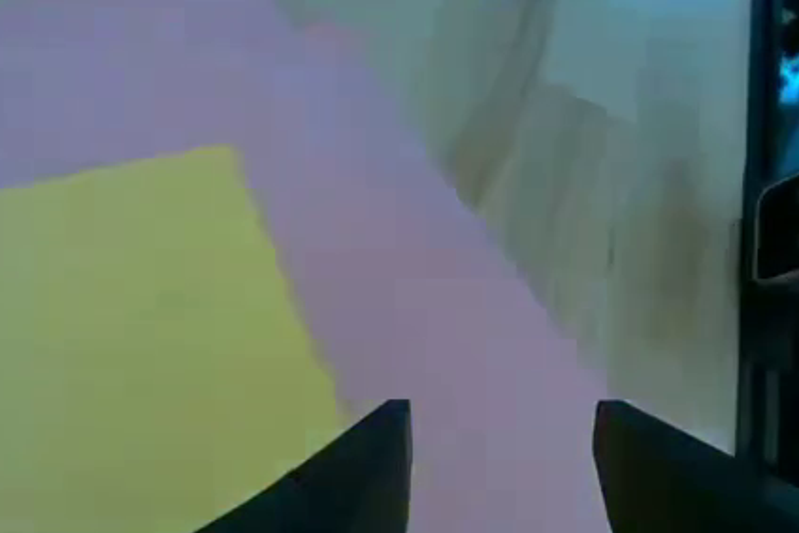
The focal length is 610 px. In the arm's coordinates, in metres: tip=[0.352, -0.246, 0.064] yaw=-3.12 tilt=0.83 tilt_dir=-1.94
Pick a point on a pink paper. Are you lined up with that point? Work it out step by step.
Pink paper: at (445, 300)
Where the gripper would land if it went straight down: (379, 478)
Gap right in the picture ≈ 0.018 m
Gap up in the picture ≈ 0.055 m
Picture right, in the arm's axes = (cos(yaw), sin(yaw)) = (cos(-3.12), sin(-3.12)) = (-1.000, -0.022)
Picture up, in the arm's axes = (-sin(yaw), cos(yaw)) = (0.022, -1.000)
Move = gap right × picture right + gap up × picture up = 0.018 × (-1.000, -0.022) + 0.055 × (0.022, -1.000) = (-0.017, -0.055) m
Goal = tip + move = (0.352, -0.246) + (-0.017, -0.055) = (0.335, -0.301) m
Distance to move = √((-0.017)² + (-0.055)²) = 0.058 m
Lined up (within 0.02 m)? 0.058 ≥ 0.02, so no
